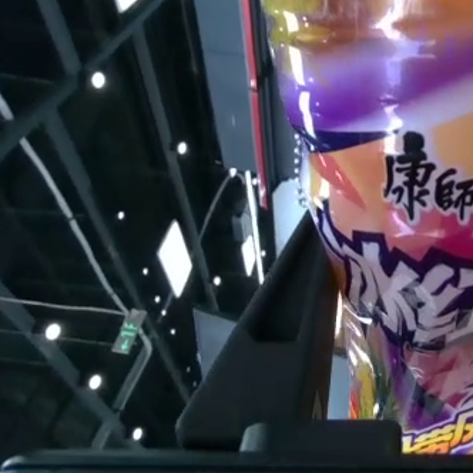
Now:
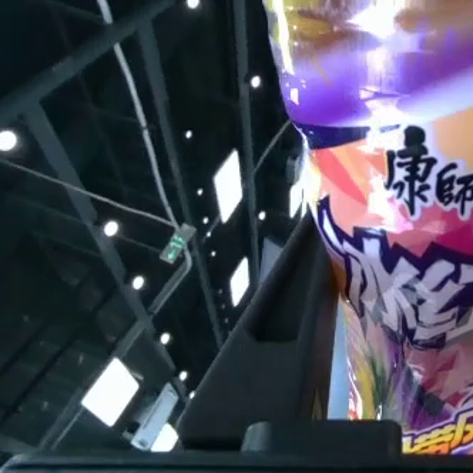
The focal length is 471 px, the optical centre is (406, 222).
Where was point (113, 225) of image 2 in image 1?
[54, 328]
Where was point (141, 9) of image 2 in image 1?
[43, 98]
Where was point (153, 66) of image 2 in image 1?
[68, 154]
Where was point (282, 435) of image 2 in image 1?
on the gripper
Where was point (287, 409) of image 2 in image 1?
on the gripper
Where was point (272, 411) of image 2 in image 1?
on the gripper
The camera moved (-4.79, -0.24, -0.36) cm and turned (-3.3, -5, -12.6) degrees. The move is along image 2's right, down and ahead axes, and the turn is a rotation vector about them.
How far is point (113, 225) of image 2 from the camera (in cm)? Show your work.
In image 1: (54, 328)
Lens distortion: small
Corrected for the turn = (54, 328) rotated by (3.3, 5, 12.6) degrees = (106, 225)
Parallax in x = 106 − 113 = -7 px, too small to triangulate
Estimated depth ≈ 371.5 cm
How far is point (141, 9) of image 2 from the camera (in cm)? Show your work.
In image 1: (43, 98)
Lens distortion: small
Corrected for the turn = (43, 98) rotated by (3.3, 5, 12.6) degrees = (134, 7)
Parallax in x = 134 − 141 = -7 px, too small to triangulate
Estimated depth ≈ 330.7 cm
